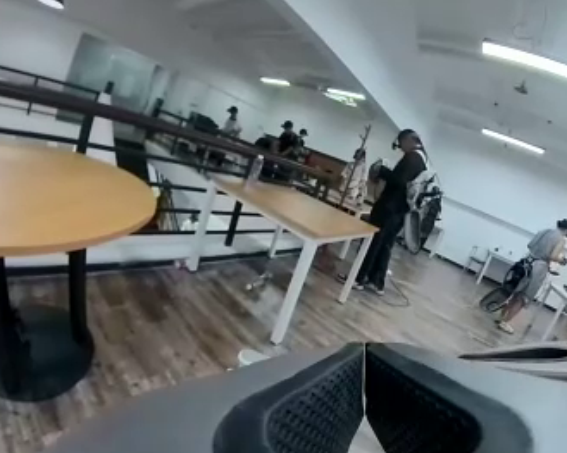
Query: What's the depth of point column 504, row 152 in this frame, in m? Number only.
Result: 4.049
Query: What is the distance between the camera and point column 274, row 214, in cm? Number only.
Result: 149.7
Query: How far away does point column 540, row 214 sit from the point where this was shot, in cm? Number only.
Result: 364.7
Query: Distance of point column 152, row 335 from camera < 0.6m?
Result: Nope.
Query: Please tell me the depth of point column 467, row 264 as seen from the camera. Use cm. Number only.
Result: 458.3
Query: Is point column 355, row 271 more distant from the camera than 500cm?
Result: Nope.
